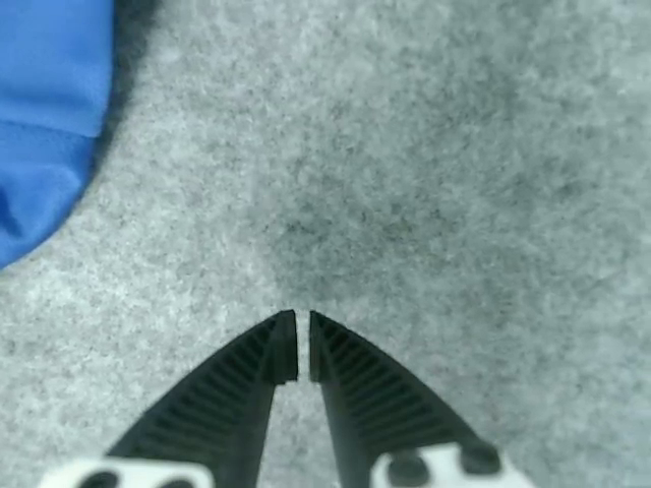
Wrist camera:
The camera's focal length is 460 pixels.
- the point at x=231, y=455 vs the blue shirt at x=46, y=113 closest: the point at x=231, y=455
- the point at x=30, y=71 vs the point at x=614, y=370 closest: the point at x=30, y=71
- measured distance the point at x=553, y=426 to the blue shirt at x=46, y=113: 17.1 cm
- the point at x=345, y=64 distance from lens: 12.2 cm
